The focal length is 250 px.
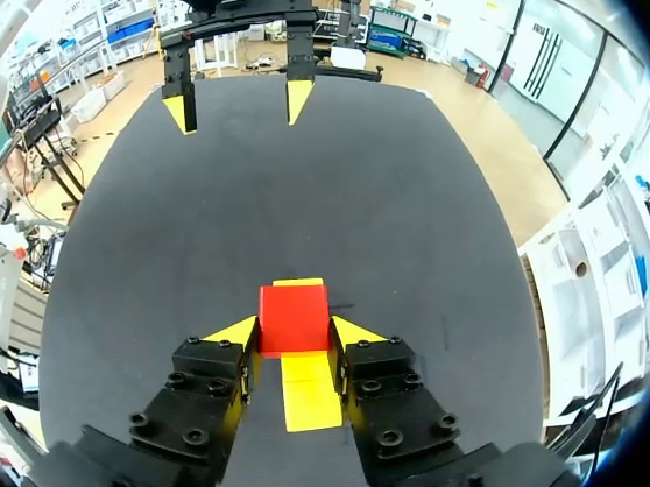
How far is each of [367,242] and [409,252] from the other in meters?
0.05

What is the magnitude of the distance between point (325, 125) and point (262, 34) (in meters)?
3.76

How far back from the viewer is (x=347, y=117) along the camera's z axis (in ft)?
1.28

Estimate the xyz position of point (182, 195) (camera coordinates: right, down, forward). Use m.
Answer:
(-0.177, -0.059, 0.267)

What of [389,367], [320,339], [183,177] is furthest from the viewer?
[183,177]

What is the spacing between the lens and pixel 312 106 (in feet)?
1.29

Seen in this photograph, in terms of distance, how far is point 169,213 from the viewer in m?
0.25

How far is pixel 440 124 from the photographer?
0.43 meters

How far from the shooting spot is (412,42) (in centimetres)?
286.6

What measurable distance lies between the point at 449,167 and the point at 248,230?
32.9 centimetres

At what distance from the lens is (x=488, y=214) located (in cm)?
32.3

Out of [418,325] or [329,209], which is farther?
[329,209]

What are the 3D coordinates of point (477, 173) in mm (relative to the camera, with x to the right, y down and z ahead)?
(278, -122, 371)

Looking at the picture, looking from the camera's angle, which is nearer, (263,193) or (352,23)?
(263,193)

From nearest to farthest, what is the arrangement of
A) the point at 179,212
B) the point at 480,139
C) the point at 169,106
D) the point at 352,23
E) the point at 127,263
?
the point at 169,106, the point at 127,263, the point at 179,212, the point at 352,23, the point at 480,139

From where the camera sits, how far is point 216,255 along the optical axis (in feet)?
0.78

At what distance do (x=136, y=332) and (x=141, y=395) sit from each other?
0.218 ft

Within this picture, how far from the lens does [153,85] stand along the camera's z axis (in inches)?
70.37

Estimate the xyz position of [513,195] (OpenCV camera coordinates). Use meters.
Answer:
(1.595, -0.374, 1.597)

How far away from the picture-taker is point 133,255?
21.9 centimetres

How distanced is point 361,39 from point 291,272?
11.824ft

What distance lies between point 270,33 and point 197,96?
3.52 m

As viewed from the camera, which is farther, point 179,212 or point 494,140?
point 494,140
